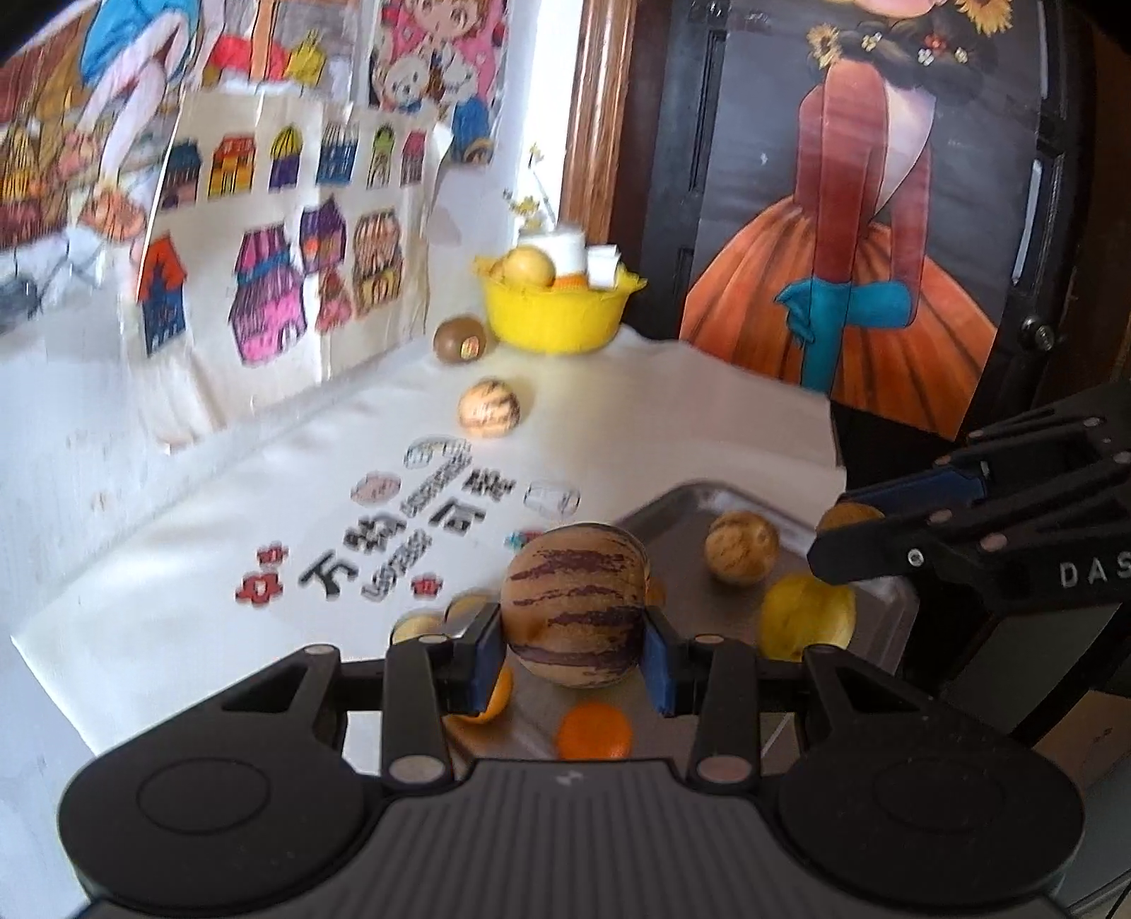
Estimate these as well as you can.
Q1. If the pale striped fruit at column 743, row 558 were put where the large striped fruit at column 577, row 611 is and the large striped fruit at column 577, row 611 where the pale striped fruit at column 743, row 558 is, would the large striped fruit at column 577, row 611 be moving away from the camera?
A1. Yes

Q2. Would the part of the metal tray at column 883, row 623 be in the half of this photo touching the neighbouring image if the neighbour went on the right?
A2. Yes

